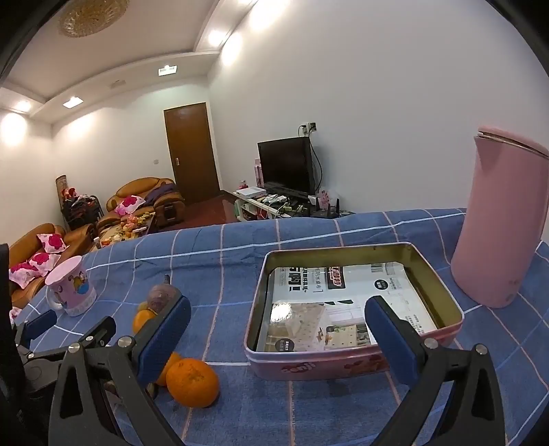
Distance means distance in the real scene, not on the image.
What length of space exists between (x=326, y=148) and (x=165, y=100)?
3.778 m

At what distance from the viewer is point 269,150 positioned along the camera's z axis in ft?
6.096

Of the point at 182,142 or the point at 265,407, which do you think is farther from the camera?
the point at 182,142

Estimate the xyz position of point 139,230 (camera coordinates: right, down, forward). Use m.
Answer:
(-1.266, -0.055, 1.639)

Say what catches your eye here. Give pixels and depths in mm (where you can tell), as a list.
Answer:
- open pink tin (446, 298): 156 mm
- tall pink kettle (501, 223)

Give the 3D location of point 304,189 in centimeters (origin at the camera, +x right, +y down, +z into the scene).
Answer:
(21.9, -36.5, 162.3)

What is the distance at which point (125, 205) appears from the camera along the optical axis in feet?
9.065

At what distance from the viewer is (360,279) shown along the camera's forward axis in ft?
0.869

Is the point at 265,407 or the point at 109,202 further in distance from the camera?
the point at 109,202

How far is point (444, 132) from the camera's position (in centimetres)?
67.3

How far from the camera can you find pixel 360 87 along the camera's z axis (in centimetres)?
98.9

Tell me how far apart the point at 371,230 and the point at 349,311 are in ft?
0.444

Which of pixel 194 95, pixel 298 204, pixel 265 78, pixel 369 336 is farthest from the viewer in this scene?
pixel 194 95

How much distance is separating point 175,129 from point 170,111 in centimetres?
43.6

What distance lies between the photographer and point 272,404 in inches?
5.37

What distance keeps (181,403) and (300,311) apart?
0.165 m

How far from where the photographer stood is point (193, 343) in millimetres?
203

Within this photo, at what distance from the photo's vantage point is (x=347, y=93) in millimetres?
1085
